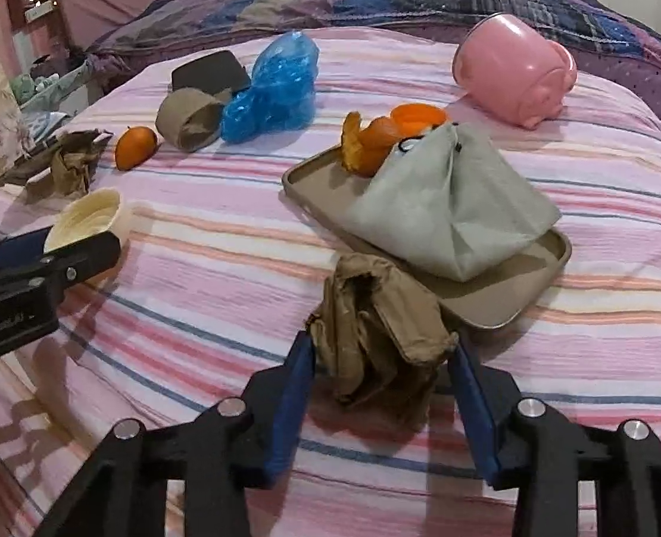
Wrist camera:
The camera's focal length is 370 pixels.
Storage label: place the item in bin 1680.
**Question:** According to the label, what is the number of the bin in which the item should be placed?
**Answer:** The item should be placed in bin 1680.

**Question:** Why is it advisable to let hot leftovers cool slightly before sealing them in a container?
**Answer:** Cooling them slightly reduces the steam that would otherwise condense inside the container and make the food soggy.

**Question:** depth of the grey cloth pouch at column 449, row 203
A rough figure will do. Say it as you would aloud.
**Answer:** fifteen centimetres

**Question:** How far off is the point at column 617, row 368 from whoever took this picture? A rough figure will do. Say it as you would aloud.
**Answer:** eleven centimetres

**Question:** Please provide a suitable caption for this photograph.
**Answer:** A black and blue gripper reaches for a crumpled brown item on a striped cloth.

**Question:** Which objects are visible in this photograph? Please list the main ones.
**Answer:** Tray, grey pouch, crumpled brown items, blue plastic, pink container, orange items, gripper

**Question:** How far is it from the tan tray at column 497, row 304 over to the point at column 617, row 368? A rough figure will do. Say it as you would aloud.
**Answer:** six centimetres

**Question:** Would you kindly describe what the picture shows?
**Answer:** The picture shows assorted household items spread over a striped fabric surface, with dark gripper jaws in the foreground.

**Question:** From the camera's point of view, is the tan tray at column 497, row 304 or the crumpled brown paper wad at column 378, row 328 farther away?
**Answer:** the tan tray

